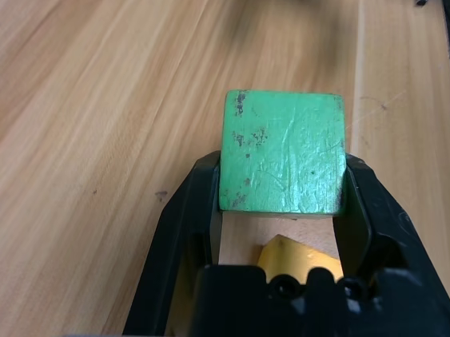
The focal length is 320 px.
**Question:** narrower than 0.67 in, the green cube at (283,161)?
**Answer:** nope

**Question:** Estimate the distance from the camera to the yellow block at (284,256). Report lengths in inches. Leave out the unit.
**Answer:** 5.7

